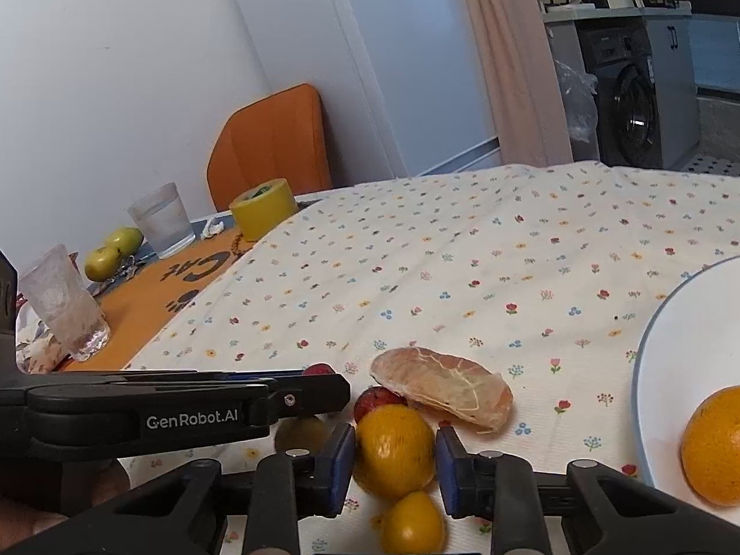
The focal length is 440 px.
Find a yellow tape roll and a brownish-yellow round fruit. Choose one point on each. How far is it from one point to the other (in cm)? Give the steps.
Yellow tape roll: pixel (264, 207), depth ≈ 48.4 cm
Brownish-yellow round fruit: pixel (393, 465), depth ≈ 13.5 cm
Gap across the image ≈ 24.6 cm
Depth gap = 48.4 − 13.5 = 34.9 cm
Distance = √(gap across the image² + depth gap²) = √(24.6² + 34.9²) = 42.7 cm
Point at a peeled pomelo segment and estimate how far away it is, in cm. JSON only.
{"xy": [458, 386], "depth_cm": 18.4}
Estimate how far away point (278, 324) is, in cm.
32.2
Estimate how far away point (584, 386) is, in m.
0.191
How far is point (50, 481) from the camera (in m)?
0.121
